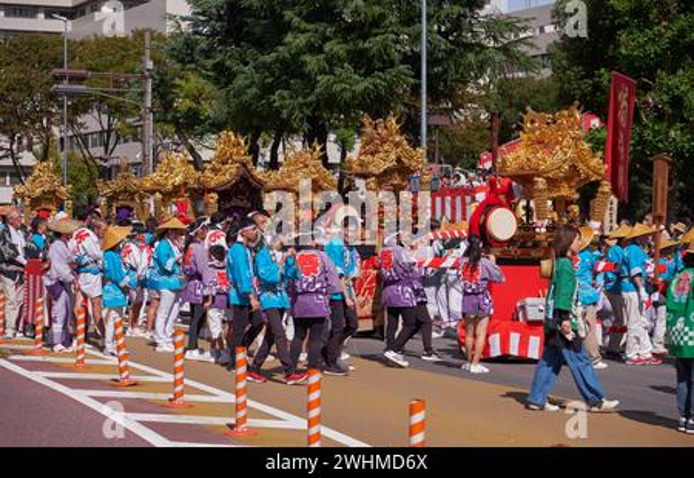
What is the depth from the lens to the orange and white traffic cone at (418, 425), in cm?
695.7
